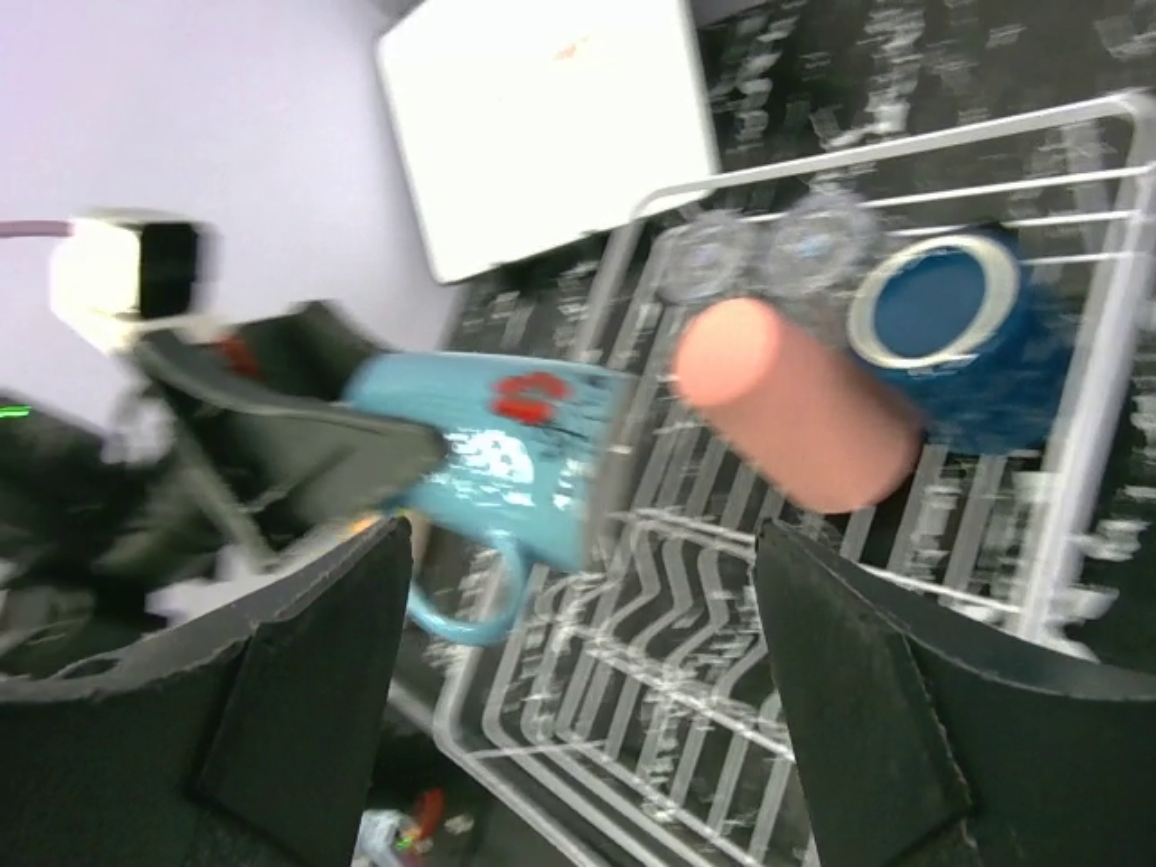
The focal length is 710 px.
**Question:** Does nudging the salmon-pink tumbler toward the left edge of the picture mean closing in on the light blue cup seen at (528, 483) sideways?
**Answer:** yes

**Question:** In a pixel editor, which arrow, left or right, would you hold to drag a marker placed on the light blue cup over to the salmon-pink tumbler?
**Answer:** right

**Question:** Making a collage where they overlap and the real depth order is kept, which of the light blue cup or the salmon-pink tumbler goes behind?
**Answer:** the salmon-pink tumbler

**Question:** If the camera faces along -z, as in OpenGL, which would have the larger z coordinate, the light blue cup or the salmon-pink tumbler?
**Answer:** the light blue cup

